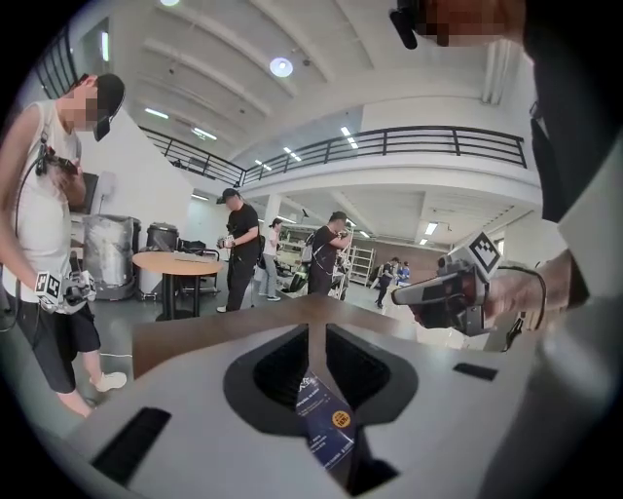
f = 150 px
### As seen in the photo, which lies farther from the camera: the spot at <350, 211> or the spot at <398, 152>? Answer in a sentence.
It would be the spot at <350, 211>.

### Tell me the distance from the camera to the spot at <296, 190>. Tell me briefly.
Somewhere near 3.14 meters.

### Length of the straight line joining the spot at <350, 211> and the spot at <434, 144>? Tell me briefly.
About 2.63 meters, straight-line.

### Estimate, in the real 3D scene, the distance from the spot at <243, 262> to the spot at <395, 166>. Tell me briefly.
Roughly 2.57 meters.

